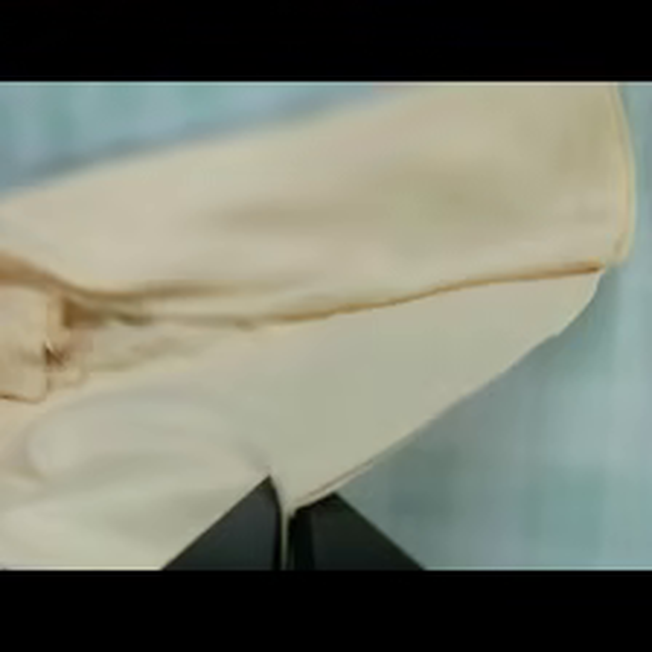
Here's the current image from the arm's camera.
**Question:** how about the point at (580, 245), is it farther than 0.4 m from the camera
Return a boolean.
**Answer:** False

